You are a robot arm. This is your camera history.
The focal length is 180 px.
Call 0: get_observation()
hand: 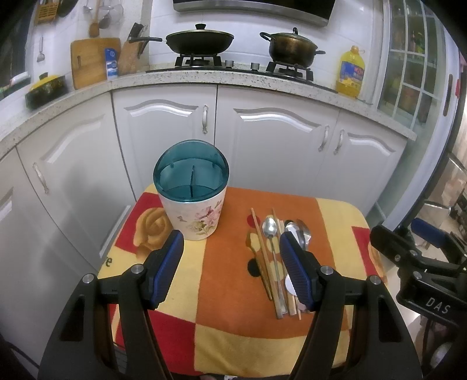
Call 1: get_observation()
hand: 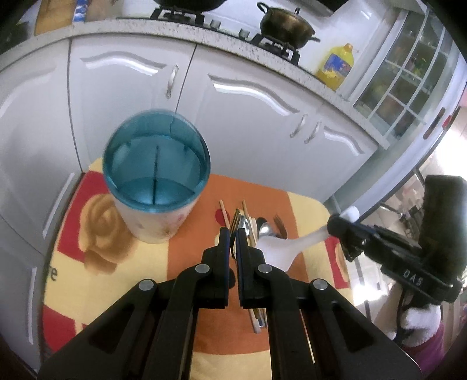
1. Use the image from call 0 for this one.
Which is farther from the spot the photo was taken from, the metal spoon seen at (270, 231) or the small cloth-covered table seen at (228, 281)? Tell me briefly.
Probably the metal spoon.
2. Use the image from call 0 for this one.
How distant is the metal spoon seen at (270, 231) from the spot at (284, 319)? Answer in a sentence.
My estimate is 172 mm.
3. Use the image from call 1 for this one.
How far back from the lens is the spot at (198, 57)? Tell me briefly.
396 mm.
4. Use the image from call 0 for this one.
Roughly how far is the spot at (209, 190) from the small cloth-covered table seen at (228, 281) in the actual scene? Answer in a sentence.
It comes to 150 mm.
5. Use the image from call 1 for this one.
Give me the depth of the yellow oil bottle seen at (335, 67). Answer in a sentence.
The yellow oil bottle seen at (335, 67) sits about 711 mm away.
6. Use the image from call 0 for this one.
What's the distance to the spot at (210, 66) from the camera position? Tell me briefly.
Maybe 684 mm.
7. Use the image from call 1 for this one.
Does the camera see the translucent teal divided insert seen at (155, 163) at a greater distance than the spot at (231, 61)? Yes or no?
no
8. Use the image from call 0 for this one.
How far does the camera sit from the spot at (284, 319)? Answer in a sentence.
It's roughly 218 mm from the lens.
